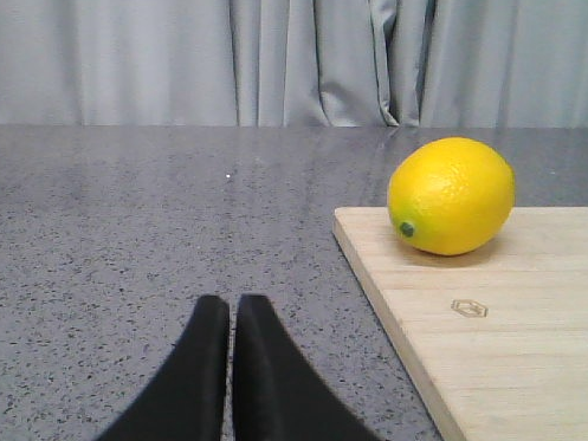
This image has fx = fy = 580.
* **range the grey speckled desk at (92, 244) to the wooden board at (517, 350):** 269 mm
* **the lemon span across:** 71 mm
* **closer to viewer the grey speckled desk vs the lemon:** the lemon
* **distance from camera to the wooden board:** 266 mm
